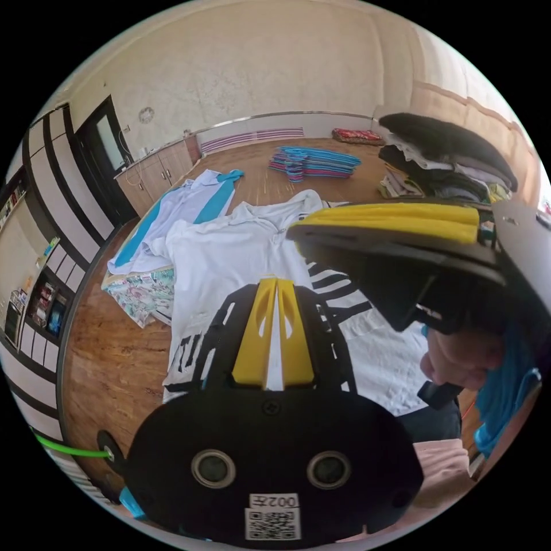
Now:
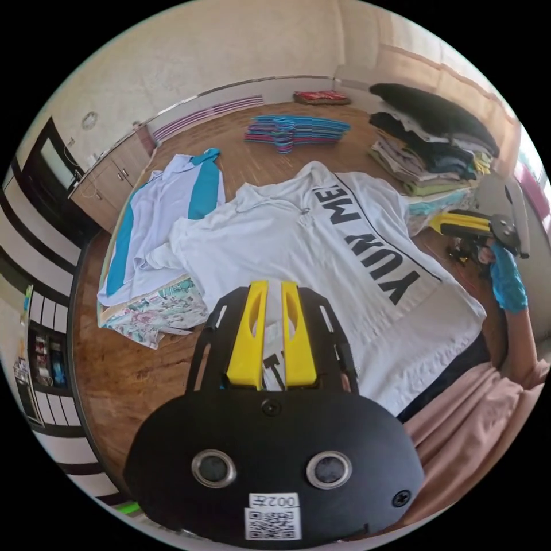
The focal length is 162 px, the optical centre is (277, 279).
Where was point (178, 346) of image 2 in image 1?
[165, 336]
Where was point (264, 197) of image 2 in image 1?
[253, 215]
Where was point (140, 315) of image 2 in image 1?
[134, 289]
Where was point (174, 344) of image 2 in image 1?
[162, 333]
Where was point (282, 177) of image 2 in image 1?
[277, 201]
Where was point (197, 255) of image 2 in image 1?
[183, 250]
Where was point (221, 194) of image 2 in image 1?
[225, 208]
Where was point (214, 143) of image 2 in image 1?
[243, 166]
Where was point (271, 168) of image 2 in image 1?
[275, 193]
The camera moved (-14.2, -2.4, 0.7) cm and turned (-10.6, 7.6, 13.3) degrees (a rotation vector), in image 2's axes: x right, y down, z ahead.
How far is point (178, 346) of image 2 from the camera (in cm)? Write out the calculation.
Same point in image 1: (165, 336)
Lens distortion: too large to triangulate
Depth by eye ≈ 78.4 cm
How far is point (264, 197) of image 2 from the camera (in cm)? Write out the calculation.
Same point in image 1: (253, 215)
Lens distortion: too large to triangulate
Depth by eye ≈ 38.5 cm
